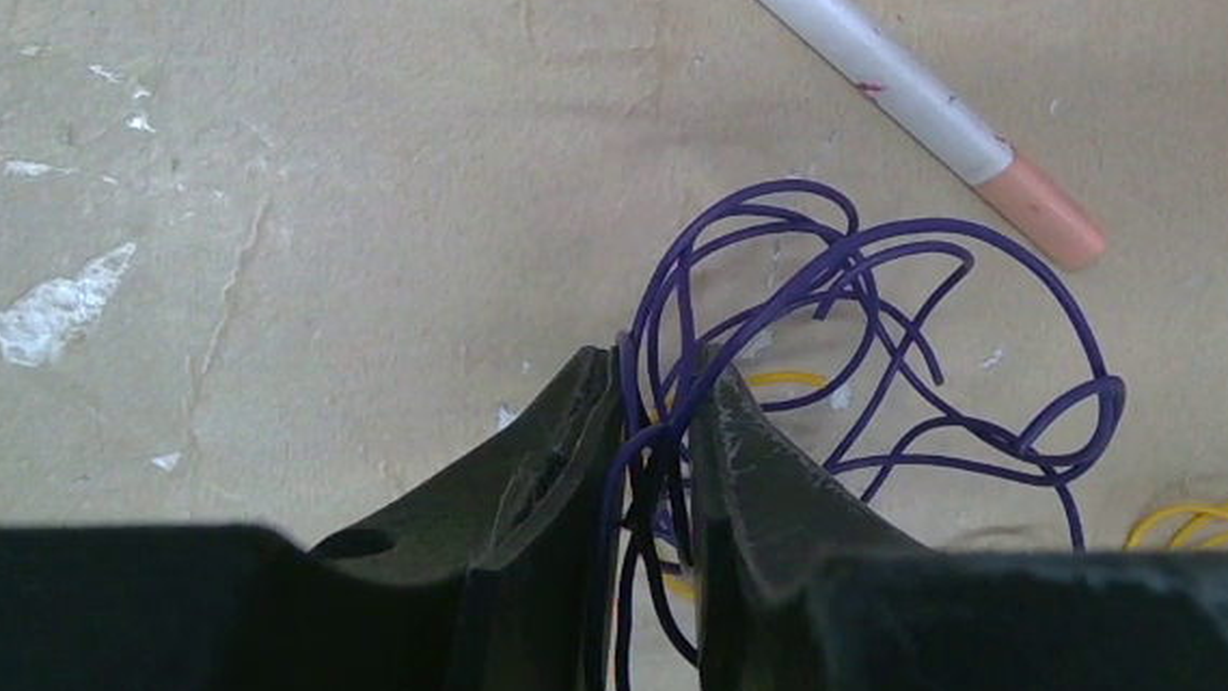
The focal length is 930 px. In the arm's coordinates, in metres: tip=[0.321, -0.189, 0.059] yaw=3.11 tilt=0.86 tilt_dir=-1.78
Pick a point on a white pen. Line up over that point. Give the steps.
White pen: at (851, 39)
Going straight down, the gripper lands at: (620, 333)
Error right in the picture ~ 0.045 m
Error up in the picture ~ 0.060 m
Picture right, in the arm's axes = (cos(yaw), sin(yaw)) = (cos(3.11), sin(3.11)) = (-1.000, 0.032)
Picture up, in the arm's axes = (-sin(yaw), cos(yaw)) = (-0.032, -1.000)
Move = error right * picture right + error up * picture up = 0.045 * (-1.000, 0.032) + 0.060 * (-0.032, -1.000) = (-0.047, -0.059) m
Goal = tip + move = (0.321, -0.189) + (-0.047, -0.059) = (0.274, -0.248) m
Distance to move = sqrt((-0.047)**2 + (-0.059)**2) = 0.075 m
Lined up already (within 0.02 m)? 0.075 >= 0.02, so no
